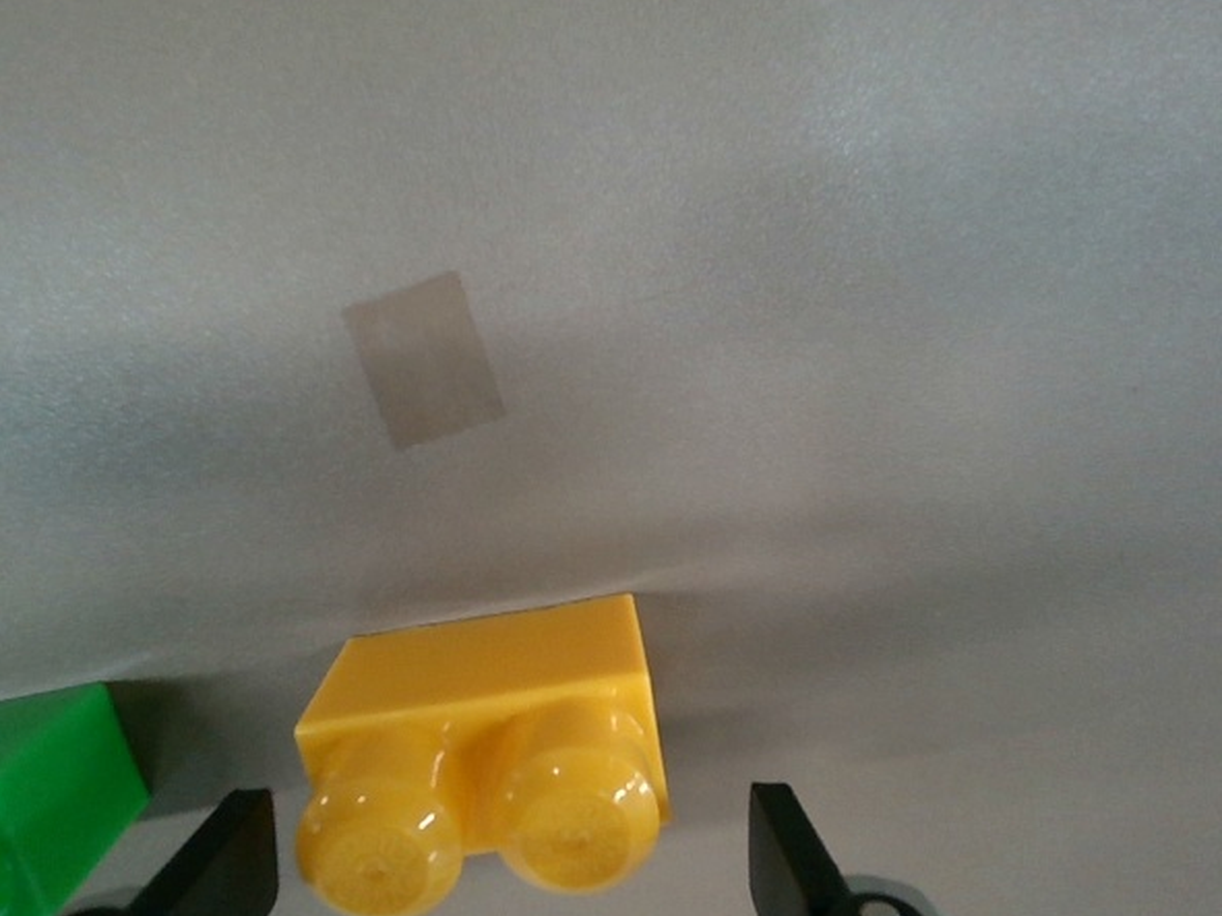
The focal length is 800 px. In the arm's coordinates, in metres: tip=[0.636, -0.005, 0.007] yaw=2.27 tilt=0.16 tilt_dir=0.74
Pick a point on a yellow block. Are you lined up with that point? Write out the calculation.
Yellow block: pixel (457, 739)
Where the gripper would land: (519, 760)
Error right in the image ≈ -0.008 m
Error up in the image ≈ 0.026 m
Image right, in the arm's axes = (cos(yaw), sin(yaw)) = (cos(2.27), sin(2.27)) = (-0.644, 0.765)
Image up, in the arm's axes = (-sin(yaw), cos(yaw)) = (-0.765, -0.644)
Move = error right · image right + error up · image up = -0.008 · (-0.644, 0.765) + 0.026 · (-0.765, -0.644) = (-0.015, -0.023) m
Goal = tip + move = (0.636, -0.005) + (-0.015, -0.023) = (0.621, -0.028) m
Length of the move = √((-0.015)² + (-0.023)²) = 0.027 m
Lined up (within 0.02 m)? 0.027 ≥ 0.02, so no
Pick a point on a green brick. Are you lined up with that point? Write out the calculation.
Green brick: pixel (19, 790)
Where the gripper would land: (519, 760)
Error right in the image ≈ -0.089 m
Error up in the image ≈ 0.016 m (as if seen from straight overhead; perspective puts the point's pixel below the landing spot)
Image right, in the arm's axes = (cos(yaw), sin(yaw)) = (cos(2.27), sin(2.27)) = (-0.644, 0.765)
Image up, in the arm's axes = (-sin(yaw), cos(yaw)) = (-0.765, -0.644)
Move = error right · image right + error up · image up = -0.089 · (-0.644, 0.765) + 0.016 · (-0.765, -0.644) = (0.045, -0.078) m
Goal = tip + move = (0.636, -0.005) + (0.045, -0.078) = (0.681, -0.083) m
Length of the move = √(0.045² + (-0.078)²) = 0.090 m
Lined up (within 0.02 m)? 0.090 ≥ 0.02, so no
